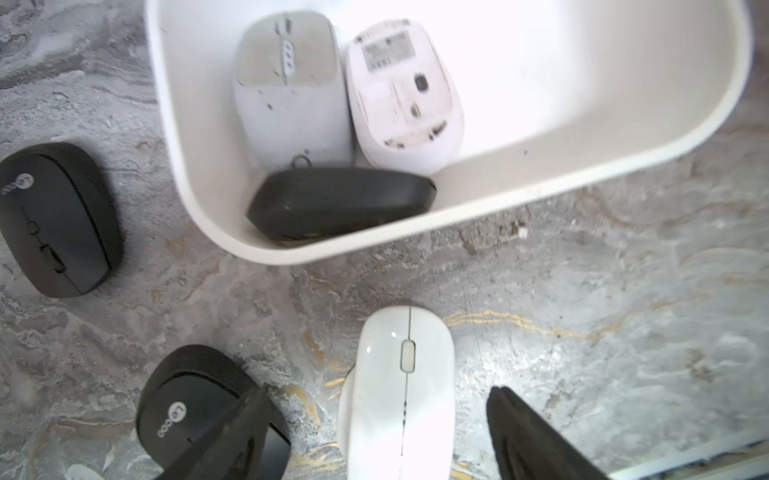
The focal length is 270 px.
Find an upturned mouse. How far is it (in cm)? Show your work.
Pixel: (403, 95)
Edges: (351, 112), (451, 85)
Span in the image = √((451 − 351)² + (112 − 85)²) = 104 px
Actual span ≈ 5.5 cm
Depth = focal length × actual span ÷ span in the image = 270 × 5.5 ÷ 104 = 14.3 cm
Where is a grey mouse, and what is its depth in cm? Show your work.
Pixel: (287, 83)
Edges: (234, 102), (343, 85)
Span in the image = √((343 − 234)² + (102 − 85)²) = 110 px
Actual span ≈ 5.9 cm
Depth = focal length × actual span ÷ span in the image = 270 × 5.9 ÷ 110 = 14.5 cm
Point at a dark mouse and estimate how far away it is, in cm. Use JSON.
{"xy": [341, 200], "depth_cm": 11.9}
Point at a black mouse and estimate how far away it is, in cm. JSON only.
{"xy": [58, 221], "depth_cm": 16.1}
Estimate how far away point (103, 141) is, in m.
0.19
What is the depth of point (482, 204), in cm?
10.9
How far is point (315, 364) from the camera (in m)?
0.17
